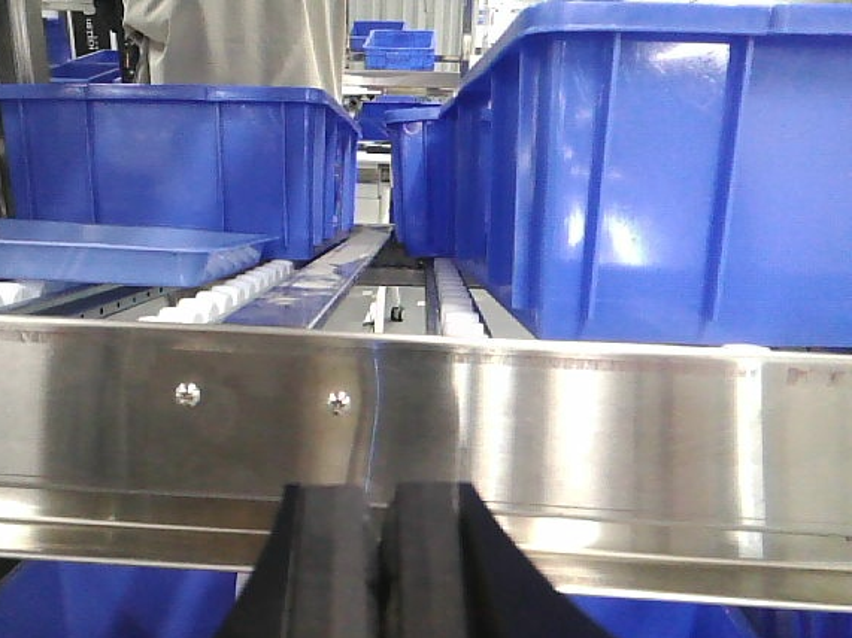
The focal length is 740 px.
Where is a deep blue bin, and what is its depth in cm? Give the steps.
Pixel: (246, 160)
Edge pixels: (168, 225), (172, 85)
Size in pixels = √((172 - 168)² + (225 - 85)²) = 140 px
True size ≈ 13.5 cm
Distance from the camera = focal length · true size / size in pixels = 740 · 13.5 / 140 = 71.4 cm
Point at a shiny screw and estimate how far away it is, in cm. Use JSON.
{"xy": [187, 394], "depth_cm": 28.4}
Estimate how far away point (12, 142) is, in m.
0.766
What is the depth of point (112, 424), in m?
0.288
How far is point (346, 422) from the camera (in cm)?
28.2
